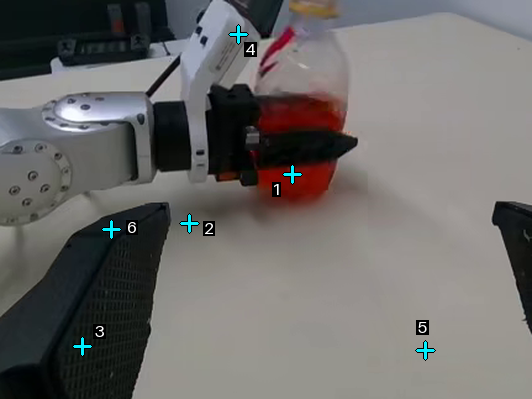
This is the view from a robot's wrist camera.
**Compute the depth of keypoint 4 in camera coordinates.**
28.6 centimetres

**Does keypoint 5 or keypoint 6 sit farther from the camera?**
Keypoint 5

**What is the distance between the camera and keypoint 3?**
6.5 centimetres

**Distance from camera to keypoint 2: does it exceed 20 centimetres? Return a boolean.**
True

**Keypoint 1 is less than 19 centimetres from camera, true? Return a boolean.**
False

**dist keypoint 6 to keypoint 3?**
2.1 centimetres

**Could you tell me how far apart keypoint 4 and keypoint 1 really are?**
11.4 centimetres

